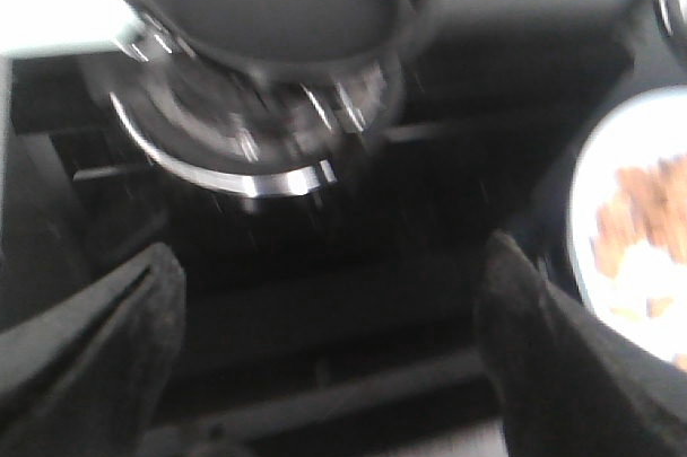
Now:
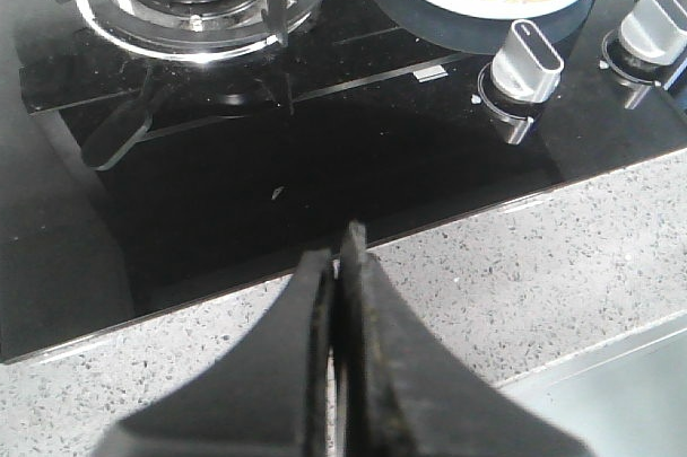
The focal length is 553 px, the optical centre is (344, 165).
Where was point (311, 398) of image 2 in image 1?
on the gripper
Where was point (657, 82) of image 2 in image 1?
out of view
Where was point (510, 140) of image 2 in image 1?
hidden
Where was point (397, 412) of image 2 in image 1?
on the gripper
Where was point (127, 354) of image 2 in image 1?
out of view
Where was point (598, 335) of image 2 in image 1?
out of view
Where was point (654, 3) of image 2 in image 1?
out of view
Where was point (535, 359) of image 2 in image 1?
out of view
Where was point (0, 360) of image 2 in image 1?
out of view
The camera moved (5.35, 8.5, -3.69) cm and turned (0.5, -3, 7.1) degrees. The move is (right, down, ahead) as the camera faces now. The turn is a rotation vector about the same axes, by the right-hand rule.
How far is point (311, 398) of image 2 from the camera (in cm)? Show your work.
Same point in image 1: it moves with the camera, so can't triangulate
Depth ≈ 6.9 cm
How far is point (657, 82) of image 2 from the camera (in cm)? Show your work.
Same point in image 1: out of view, so can't triangulate
Depth ≈ 36.7 cm
